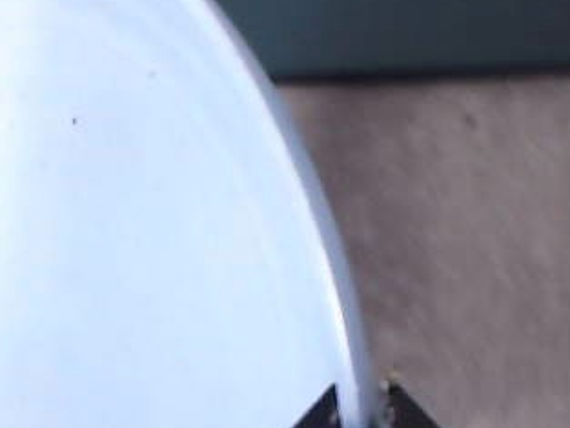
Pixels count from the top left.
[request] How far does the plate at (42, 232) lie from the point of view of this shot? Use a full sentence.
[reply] The estimated depth of the plate at (42, 232) from the camera is 18.6 centimetres.
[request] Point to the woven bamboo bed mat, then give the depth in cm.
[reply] I don't see any woven bamboo bed mat in this image.
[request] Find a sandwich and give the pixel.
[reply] I don't see the sandwich anywhere in the frame.
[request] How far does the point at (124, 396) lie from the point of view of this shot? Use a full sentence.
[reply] The estimated depth of the point at (124, 396) from the camera is 18.0 centimetres.
